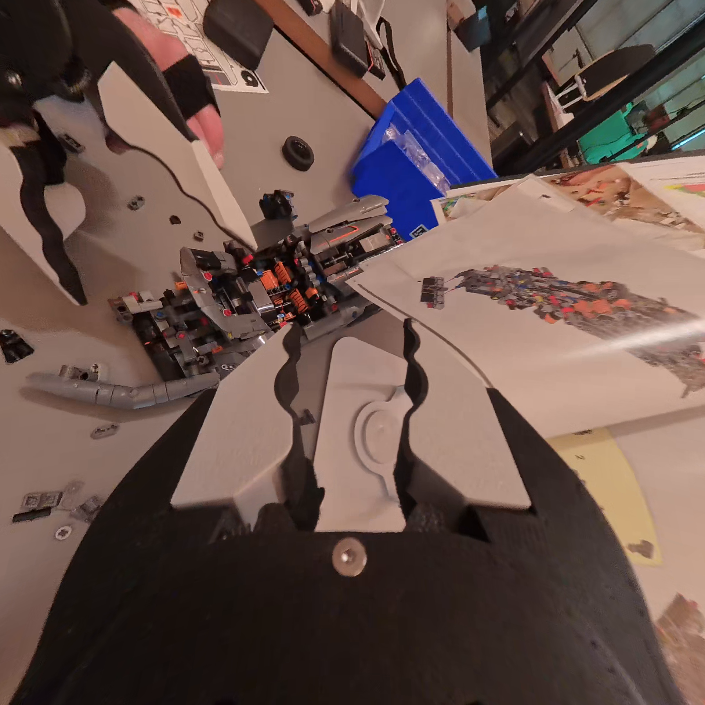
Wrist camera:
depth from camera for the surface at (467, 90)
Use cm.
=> 84.5 centimetres or so.
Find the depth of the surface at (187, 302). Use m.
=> Depth: 0.257 metres.
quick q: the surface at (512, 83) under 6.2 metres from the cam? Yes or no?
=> Yes.
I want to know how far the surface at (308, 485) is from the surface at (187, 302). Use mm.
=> About 204 millimetres apart.
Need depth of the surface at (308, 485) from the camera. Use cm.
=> It's roughly 29.2 centimetres from the lens.
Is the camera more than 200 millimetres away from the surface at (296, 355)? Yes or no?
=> No.
